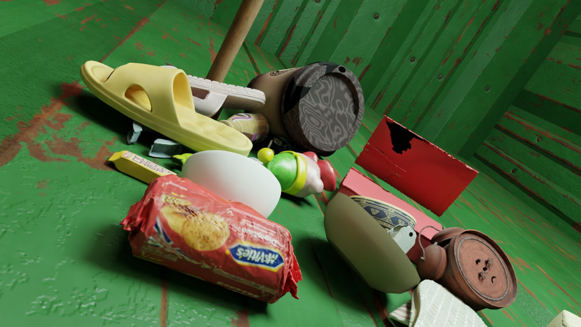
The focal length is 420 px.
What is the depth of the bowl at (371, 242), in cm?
53.9
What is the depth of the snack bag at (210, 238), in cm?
39.5
